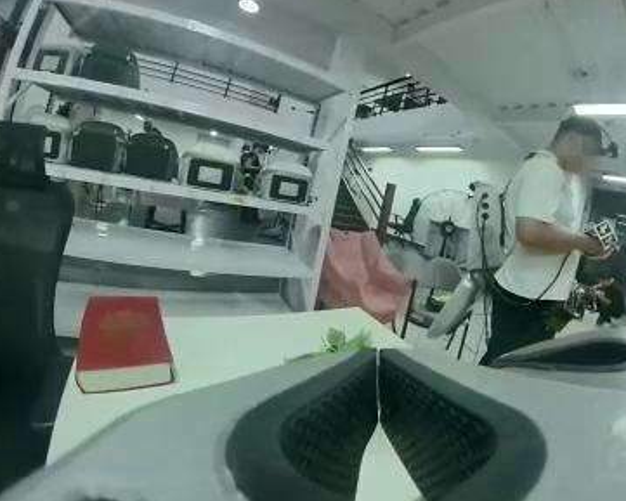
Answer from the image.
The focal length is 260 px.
Which is nearer to us in this shot, the spot at x=196, y=359 or the spot at x=238, y=302?
Answer:
the spot at x=196, y=359
What's the z-distance of the spot at x=337, y=52 from the camera?
Answer:
about 6.5 feet
What's the depth to the spot at x=299, y=182?
Answer:
about 5.3 feet
Which is further into the scene, the spot at x=423, y=162 or the spot at x=283, y=307?
Answer:
the spot at x=423, y=162
What is the Euclidean distance between the spot at x=299, y=182 and the spot at x=283, y=307?
Answer:
about 3.6 feet
Estimate the camera's range to the spot at x=207, y=45.
Answer:
about 4.2 feet
